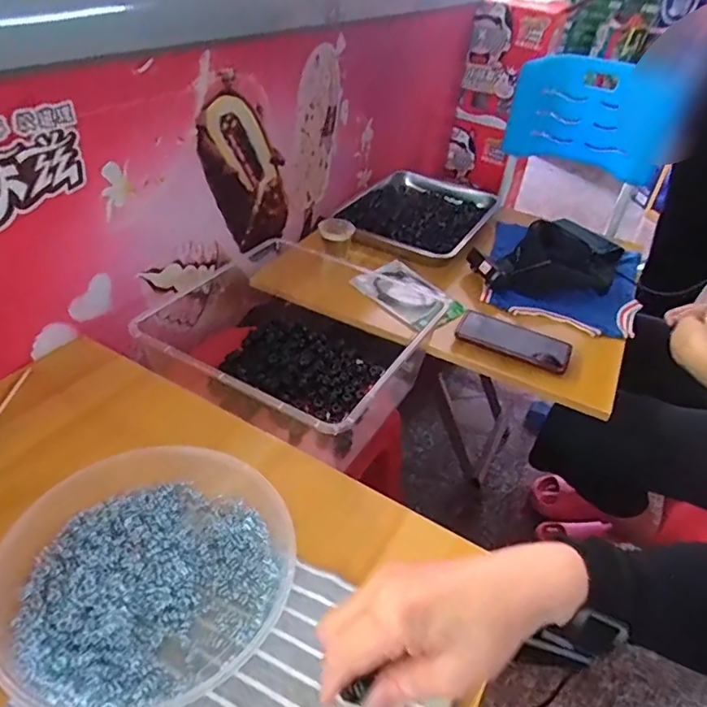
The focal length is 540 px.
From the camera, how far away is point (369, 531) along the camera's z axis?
532 millimetres

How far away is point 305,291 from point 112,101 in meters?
0.406

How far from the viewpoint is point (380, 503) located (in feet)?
1.773

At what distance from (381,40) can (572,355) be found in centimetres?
120.3

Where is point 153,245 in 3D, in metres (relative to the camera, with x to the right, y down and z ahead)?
(-0.278, -0.151, 0.750)

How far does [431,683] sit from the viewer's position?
292 mm

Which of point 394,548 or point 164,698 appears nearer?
point 164,698

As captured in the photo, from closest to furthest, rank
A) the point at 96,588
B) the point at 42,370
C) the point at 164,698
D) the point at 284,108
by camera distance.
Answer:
1. the point at 164,698
2. the point at 96,588
3. the point at 42,370
4. the point at 284,108

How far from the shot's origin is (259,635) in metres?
0.420

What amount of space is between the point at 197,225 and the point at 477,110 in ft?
3.564

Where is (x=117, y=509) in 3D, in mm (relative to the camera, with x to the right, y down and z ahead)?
(-214, 141, 489)

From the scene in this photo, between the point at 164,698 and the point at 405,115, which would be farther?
the point at 405,115

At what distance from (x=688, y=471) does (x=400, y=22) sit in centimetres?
135.7

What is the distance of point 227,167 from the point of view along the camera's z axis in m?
0.825

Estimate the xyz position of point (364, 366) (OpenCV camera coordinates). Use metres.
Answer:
(0.016, 0.020, 0.804)

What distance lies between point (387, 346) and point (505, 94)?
1.003 metres

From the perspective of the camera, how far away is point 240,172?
2.802 feet

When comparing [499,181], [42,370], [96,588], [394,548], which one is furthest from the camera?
[499,181]

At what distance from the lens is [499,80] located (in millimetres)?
1458

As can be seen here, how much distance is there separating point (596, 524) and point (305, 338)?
735 millimetres

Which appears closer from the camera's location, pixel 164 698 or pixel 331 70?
pixel 164 698

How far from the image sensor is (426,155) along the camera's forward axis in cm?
169.1

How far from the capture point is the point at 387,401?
0.780 m
